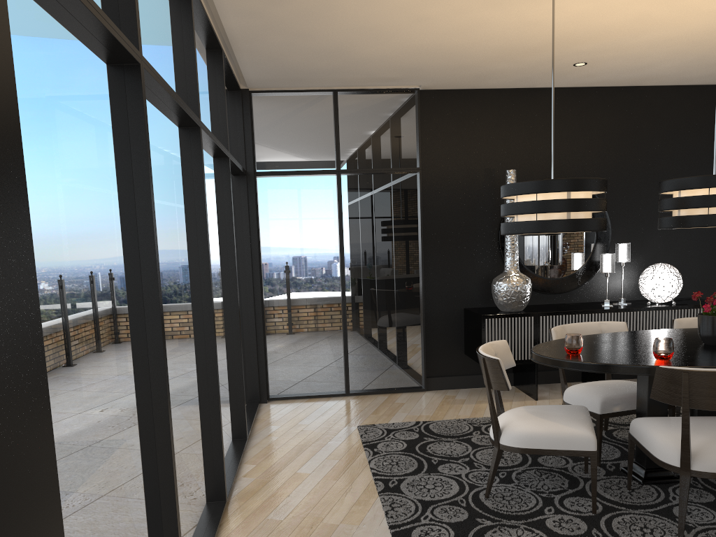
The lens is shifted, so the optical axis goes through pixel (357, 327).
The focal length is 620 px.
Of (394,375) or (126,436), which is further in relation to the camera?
(394,375)

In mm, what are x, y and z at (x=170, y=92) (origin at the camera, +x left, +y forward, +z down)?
(748, 2460, -936)

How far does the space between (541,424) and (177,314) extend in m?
1.90

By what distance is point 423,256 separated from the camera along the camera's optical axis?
5.62 meters

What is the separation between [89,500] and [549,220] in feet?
7.88

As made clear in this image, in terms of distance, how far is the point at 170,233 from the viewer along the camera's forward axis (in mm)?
2583

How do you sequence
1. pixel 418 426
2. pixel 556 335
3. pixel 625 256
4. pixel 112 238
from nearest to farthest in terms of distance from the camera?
pixel 112 238, pixel 556 335, pixel 418 426, pixel 625 256

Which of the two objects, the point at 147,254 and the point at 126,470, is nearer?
the point at 126,470

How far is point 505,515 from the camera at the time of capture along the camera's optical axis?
10.2 ft

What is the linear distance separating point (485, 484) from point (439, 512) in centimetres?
46

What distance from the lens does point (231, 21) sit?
3.66m

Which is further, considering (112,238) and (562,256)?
(562,256)

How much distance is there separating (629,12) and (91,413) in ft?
12.6

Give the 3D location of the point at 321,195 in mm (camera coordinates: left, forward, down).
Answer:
(328, 5510, -1180)

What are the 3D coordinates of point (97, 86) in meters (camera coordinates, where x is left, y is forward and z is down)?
(0.74, 1.76, -0.69)

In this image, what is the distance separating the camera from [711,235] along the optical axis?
19.3ft

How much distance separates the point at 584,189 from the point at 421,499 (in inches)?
71.0

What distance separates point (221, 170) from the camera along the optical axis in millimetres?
4178

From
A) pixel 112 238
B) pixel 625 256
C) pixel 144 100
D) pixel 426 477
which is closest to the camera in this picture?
pixel 112 238

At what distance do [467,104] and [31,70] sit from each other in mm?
4744

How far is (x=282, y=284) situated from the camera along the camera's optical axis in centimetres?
558

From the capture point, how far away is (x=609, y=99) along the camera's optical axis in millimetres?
5638

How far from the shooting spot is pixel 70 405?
4.80 feet
